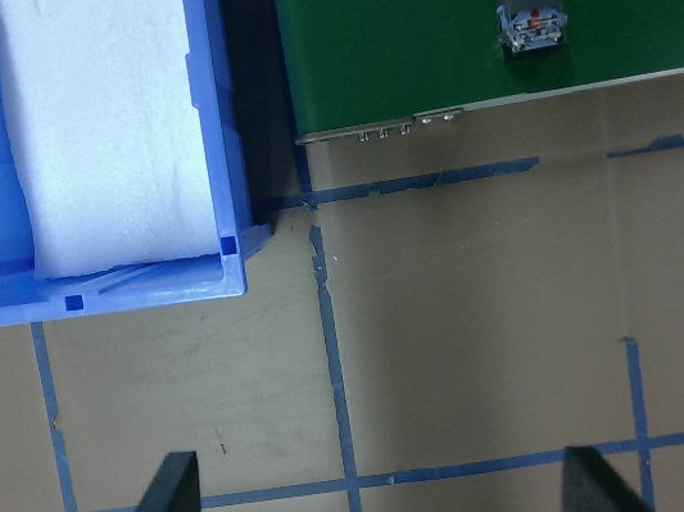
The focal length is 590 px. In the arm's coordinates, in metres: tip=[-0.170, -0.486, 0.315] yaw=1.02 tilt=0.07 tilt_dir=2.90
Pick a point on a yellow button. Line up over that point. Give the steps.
Yellow button: at (528, 7)
Spot straight below the gripper: (356, 302)
Error right in the picture ≈ 0.108 m
Error up in the picture ≈ 0.197 m
Picture right, in the arm's axes = (cos(yaw), sin(yaw)) = (cos(1.02), sin(1.02)) = (0.523, 0.852)
Picture up, in the arm's axes = (-sin(yaw), cos(yaw)) = (-0.852, 0.523)
Move = error right * picture right + error up * picture up = 0.108 * (0.523, 0.852) + 0.197 * (-0.852, 0.523) = (-0.111, 0.195) m
New position = tip + move = (-0.170, -0.486) + (-0.111, 0.195) = (-0.281, -0.291) m
Distance to move = sqrt((-0.111)^2 + 0.195^2) = 0.224 m
Lined up before moving (within 0.02 m)? 0.224 >= 0.02, so no
